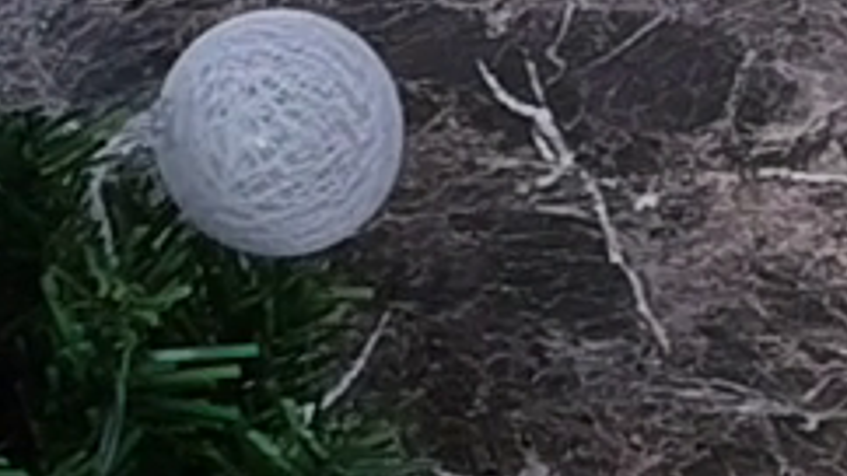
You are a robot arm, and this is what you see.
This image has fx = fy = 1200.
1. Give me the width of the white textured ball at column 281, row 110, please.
About 4.8 cm
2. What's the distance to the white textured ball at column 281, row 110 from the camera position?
About 22.8 cm
